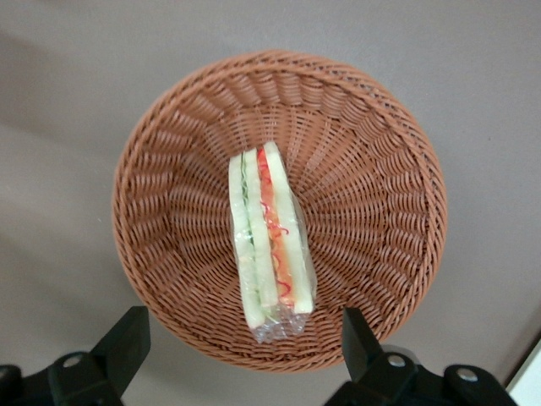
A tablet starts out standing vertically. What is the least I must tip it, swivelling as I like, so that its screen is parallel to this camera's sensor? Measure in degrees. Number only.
76

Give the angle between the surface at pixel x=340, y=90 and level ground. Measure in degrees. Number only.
68

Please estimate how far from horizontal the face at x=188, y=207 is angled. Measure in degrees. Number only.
6

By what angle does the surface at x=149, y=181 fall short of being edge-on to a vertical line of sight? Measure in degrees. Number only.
27

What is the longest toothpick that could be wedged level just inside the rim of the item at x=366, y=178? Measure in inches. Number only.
10.7

